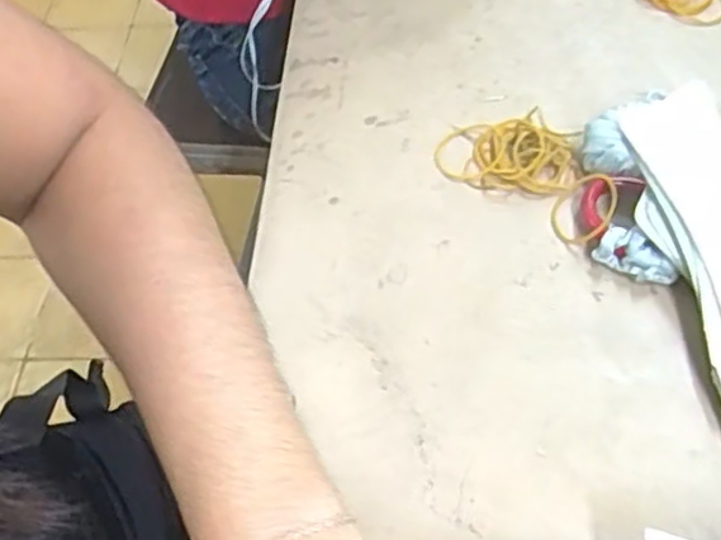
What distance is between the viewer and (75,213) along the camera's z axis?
32.3cm

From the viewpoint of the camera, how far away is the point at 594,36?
53.7 centimetres

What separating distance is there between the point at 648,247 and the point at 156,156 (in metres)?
0.250

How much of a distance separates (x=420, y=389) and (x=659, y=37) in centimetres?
30.1

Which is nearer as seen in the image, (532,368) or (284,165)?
(532,368)

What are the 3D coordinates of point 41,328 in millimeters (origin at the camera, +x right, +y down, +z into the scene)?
(-218, 41, 567)

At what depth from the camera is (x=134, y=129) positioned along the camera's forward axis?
1.122 ft

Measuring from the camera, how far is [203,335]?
0.299 m

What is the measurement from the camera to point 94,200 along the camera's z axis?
31.6 cm

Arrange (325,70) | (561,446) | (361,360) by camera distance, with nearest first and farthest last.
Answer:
(561,446) → (361,360) → (325,70)

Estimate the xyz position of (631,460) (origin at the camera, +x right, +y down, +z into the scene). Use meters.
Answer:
(0.130, 0.091, 0.380)

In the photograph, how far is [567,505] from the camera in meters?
0.370

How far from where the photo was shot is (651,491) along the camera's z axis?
37.2 cm

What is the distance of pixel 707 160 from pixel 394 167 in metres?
0.178

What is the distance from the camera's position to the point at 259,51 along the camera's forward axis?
2.342ft

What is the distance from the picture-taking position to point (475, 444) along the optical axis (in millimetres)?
391

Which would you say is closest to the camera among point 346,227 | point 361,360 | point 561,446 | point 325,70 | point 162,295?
point 162,295

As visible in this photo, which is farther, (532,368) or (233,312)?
(532,368)

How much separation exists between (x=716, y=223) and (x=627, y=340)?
3.00 inches

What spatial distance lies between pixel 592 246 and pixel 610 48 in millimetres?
168

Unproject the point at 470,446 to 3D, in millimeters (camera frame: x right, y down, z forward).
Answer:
(54, 86, 391)

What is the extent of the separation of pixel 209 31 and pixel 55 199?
43.0 cm
